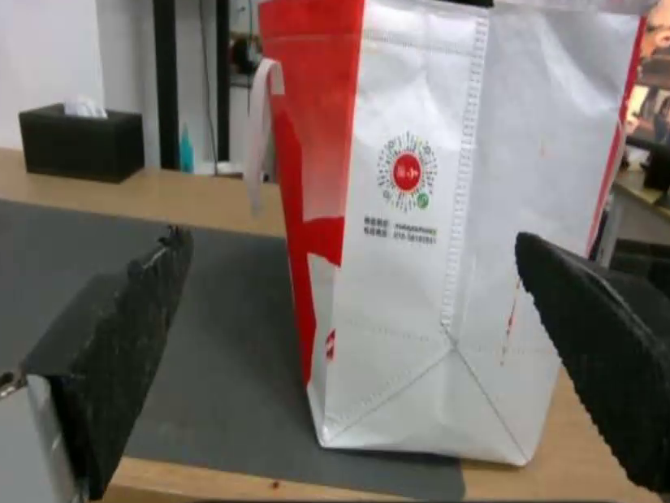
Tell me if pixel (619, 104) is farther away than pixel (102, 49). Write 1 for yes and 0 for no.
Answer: 0
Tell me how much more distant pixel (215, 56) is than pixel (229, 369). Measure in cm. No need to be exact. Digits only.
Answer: 105
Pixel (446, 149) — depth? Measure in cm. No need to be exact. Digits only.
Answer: 30
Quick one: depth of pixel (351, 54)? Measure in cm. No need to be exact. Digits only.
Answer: 29
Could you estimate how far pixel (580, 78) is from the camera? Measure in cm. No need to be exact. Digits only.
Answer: 28
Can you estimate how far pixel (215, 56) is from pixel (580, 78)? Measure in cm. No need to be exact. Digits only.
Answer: 143
